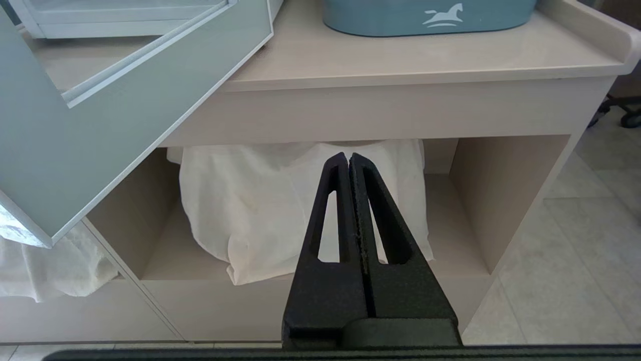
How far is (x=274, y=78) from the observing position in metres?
0.402

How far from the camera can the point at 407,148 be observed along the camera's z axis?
2.087ft

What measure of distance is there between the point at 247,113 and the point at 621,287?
1.398 metres

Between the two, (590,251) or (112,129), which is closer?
(112,129)

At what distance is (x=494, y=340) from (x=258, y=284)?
740 millimetres

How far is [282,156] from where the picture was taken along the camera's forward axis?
634mm

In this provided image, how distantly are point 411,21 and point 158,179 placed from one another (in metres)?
0.725

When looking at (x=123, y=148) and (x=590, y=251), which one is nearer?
(x=123, y=148)

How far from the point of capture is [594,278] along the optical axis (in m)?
1.144

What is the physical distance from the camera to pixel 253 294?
31.29 inches

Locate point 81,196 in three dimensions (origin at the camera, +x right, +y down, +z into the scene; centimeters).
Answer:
(-16.2, 1.1, 21.9)

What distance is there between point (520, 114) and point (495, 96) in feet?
0.183

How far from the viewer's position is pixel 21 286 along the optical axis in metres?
0.771

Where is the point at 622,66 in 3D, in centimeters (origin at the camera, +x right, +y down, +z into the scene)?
(35.7, -13.5, 38.8)

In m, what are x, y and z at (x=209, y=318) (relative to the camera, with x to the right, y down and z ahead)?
(-0.314, 0.383, 0.901)

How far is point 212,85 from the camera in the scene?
0.349 metres

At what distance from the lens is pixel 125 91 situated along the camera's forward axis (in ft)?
0.802

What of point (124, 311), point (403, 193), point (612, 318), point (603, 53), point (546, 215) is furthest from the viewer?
point (546, 215)

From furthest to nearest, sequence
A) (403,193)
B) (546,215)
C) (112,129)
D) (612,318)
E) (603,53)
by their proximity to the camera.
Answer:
1. (546,215)
2. (612,318)
3. (403,193)
4. (603,53)
5. (112,129)

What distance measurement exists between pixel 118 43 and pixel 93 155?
37.7 cm

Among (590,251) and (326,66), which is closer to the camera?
(326,66)

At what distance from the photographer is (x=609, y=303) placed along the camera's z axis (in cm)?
108.6

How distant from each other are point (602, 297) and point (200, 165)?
134.1cm
